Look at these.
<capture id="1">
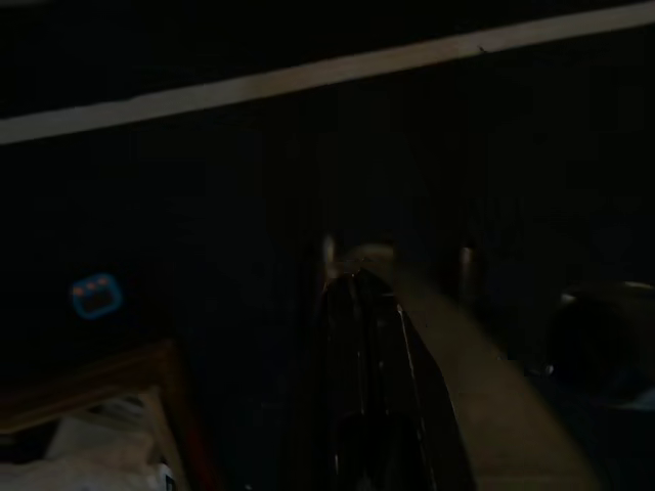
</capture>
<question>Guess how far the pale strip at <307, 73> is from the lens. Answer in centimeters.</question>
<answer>58.6 centimeters</answer>
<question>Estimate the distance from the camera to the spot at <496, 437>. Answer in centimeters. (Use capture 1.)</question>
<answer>8.5 centimeters</answer>
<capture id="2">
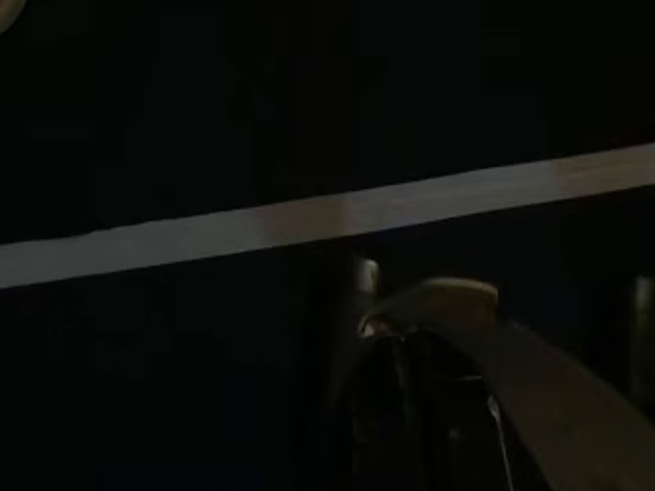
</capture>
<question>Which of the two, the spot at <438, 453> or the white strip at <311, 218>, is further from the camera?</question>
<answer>The white strip at <311, 218></answer>
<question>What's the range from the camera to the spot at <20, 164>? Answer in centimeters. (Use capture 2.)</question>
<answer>58.1 centimeters</answer>
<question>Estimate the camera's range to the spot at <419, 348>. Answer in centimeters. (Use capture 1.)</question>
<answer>8.2 centimeters</answer>
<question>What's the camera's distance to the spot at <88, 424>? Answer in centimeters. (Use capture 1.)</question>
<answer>49.7 centimeters</answer>
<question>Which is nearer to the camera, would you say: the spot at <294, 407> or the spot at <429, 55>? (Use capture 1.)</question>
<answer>The spot at <294, 407></answer>
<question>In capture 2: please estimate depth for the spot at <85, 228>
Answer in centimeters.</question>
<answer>59.0 centimeters</answer>
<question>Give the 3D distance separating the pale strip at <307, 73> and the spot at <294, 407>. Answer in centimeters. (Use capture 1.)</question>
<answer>57.9 centimeters</answer>
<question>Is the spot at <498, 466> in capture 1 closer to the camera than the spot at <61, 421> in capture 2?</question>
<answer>Yep</answer>
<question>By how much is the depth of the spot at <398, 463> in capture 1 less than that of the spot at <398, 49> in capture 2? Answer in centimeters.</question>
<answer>54.0 centimeters</answer>
